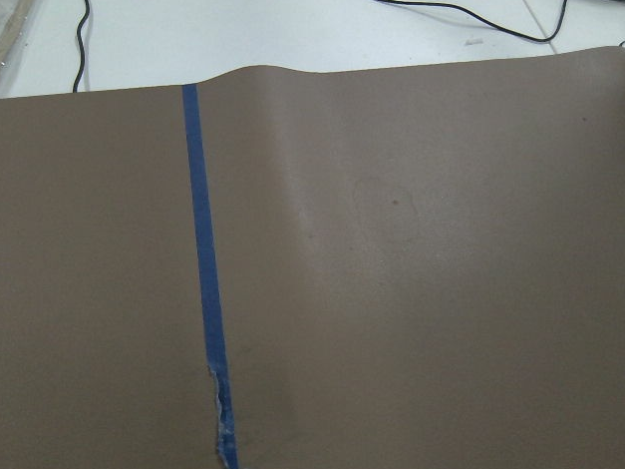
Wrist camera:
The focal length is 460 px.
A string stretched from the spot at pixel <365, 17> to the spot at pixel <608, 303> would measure 0.411 meters.
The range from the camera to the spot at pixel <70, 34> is 0.487 meters.
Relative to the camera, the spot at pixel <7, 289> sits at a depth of 0.252 meters.
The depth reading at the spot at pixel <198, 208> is 0.285 meters.
